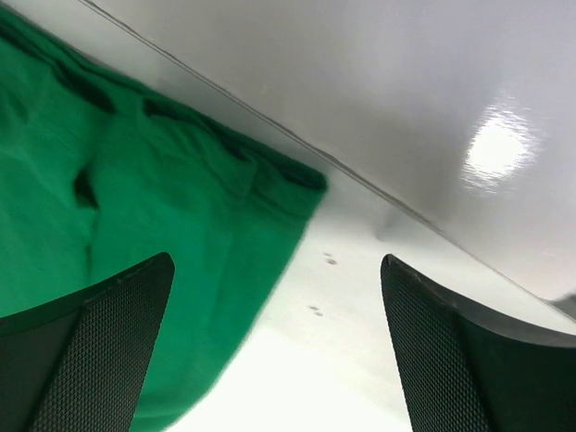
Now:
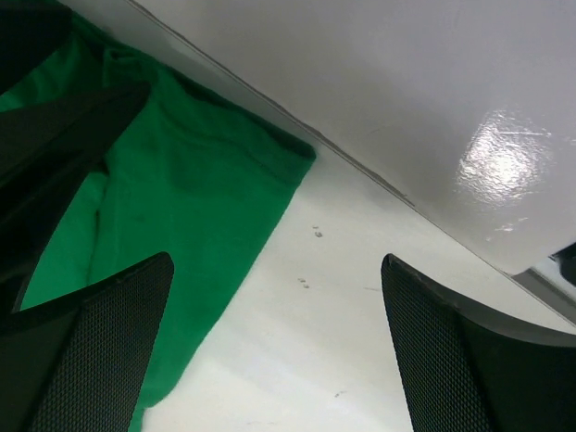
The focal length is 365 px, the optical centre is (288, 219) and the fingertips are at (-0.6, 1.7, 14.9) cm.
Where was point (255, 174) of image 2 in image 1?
[261, 209]
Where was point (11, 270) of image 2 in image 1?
out of view
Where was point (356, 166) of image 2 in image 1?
[371, 189]
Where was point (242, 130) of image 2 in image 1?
[246, 162]
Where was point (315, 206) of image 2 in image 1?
[328, 235]
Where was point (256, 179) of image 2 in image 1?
[264, 214]
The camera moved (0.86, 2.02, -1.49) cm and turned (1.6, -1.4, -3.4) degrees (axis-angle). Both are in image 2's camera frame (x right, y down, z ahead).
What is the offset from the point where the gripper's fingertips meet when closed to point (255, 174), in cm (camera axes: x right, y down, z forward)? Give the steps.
Match in image 1: (261, 209)
Lens distortion: small
Corrected for the turn = (261, 209) rotated by (-1.6, 1.4, 3.4) degrees = (270, 218)
Parallax in y = 218 − 174 = 44 px
Pixels from centre = 218 − 219 = -1 px
Depth = (focal length × move down − pixels from centre × move ahead) / parallax = (365 × 2.02 − (-1) × (-1.49)) / 44 = (737.3 − 1.49) / 44 = 735.81 / 44 = 16.7 cm
Right of the camera = (x − centre x) × depth / focal length = (255 − 288) × 16.7 / 365 = -1.5 cm
Down from the camera = (y − centre y) × depth / focal length = (174 − 219) × 16.7 / 365 = -2.1 cm
From the fingertips = (right, down, depth) − fingertips = (-1.5, -2.1, 16.7) − (-0.6, 1.7, 14.9) = (-0.9, -3.8, 1.8) cm
Is that point where the fingertips would close? no
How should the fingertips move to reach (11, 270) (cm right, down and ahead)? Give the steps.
Match in image 1: out of view, so can't triangulate
Depth by eye ≈ 13.3 cm
Right of the camera ≈ -10.3 cm
Down from the camera ≈ 1.9 cm
From the fingertips = (right, down, depth) − fingertips = (-10.3, 1.9, 13.3) − (-0.6, 1.7, 14.9) = (-9.7, 0.2, -1.6) cm
Is that point where the fingertips would close? no
